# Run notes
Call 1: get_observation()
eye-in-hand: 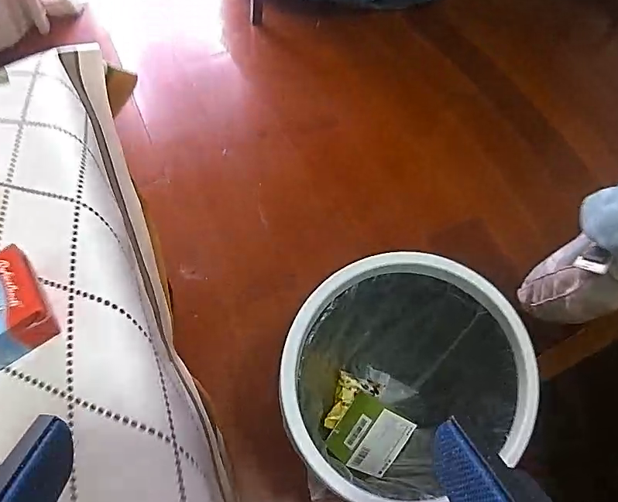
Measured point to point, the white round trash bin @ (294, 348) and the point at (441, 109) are 739 mm apart.
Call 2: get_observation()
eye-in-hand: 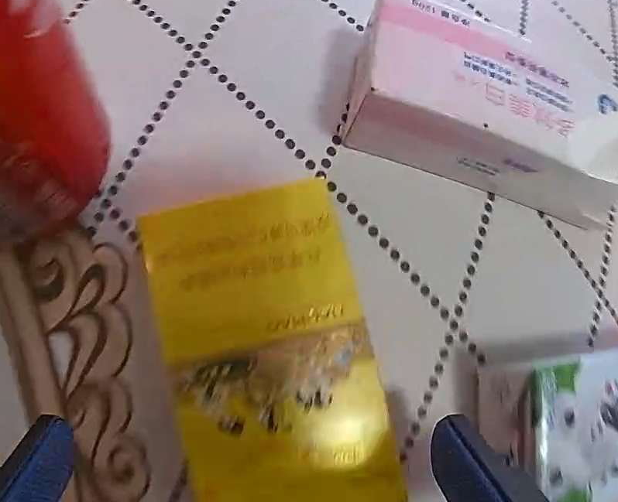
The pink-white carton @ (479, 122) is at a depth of 122 mm.
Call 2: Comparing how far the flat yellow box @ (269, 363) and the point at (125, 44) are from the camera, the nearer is the flat yellow box @ (269, 363).
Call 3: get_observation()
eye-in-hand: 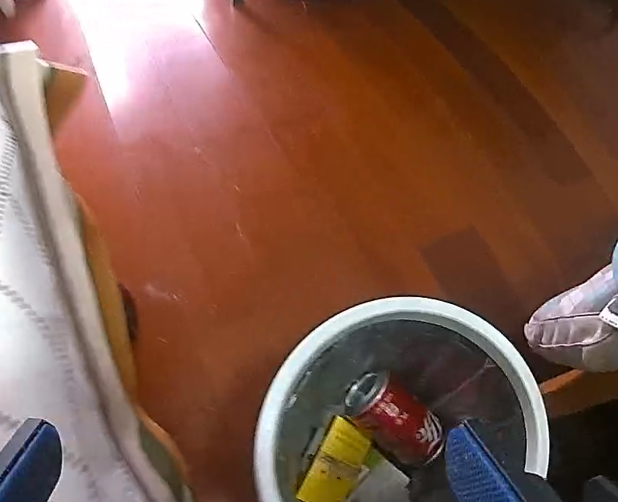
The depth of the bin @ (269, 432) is 329 mm.
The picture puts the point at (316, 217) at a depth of 731 mm.
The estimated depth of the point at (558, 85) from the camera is 980 mm.
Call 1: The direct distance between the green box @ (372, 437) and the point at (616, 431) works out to 481 mm.
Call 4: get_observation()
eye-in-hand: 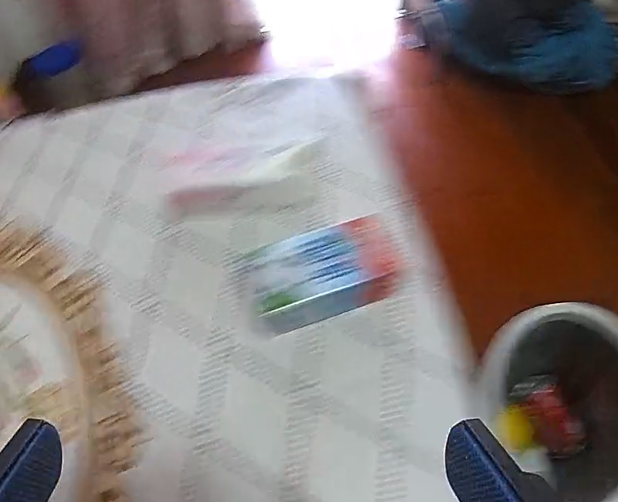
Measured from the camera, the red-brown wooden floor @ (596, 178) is 1008 mm away.
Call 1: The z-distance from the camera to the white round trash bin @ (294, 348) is 408 mm.
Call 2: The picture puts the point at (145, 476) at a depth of 116 mm.
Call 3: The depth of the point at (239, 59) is 876 mm.
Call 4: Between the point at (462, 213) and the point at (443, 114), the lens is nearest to the point at (462, 213).
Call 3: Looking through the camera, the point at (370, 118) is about 838 mm away.
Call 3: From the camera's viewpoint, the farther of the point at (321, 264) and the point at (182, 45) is the point at (182, 45).
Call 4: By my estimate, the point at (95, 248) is 343 mm from the camera.
